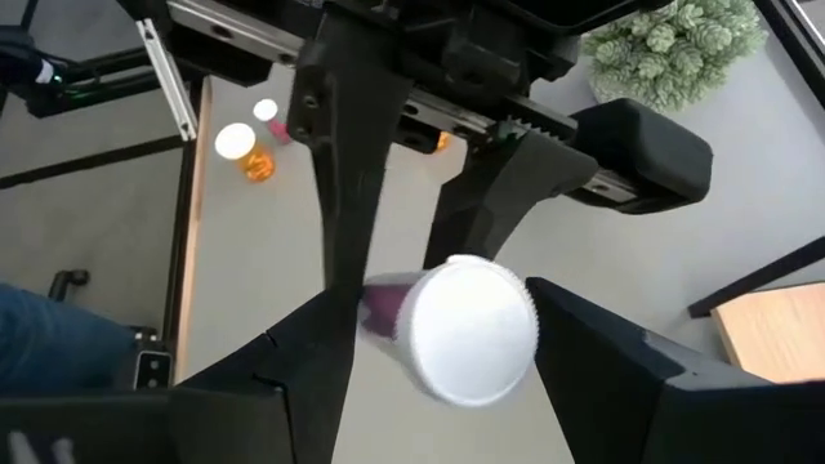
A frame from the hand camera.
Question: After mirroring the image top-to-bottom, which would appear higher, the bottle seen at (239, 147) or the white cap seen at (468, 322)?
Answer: The white cap.

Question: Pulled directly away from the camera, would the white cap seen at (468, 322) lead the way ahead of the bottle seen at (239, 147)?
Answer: No.

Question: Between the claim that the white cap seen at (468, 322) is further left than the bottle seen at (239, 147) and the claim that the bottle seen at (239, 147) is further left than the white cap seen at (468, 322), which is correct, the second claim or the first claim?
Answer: The second claim.

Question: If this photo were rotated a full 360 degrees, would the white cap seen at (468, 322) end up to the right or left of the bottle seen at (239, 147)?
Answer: Right.

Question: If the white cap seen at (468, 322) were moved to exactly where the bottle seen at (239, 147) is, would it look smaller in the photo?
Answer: Yes.

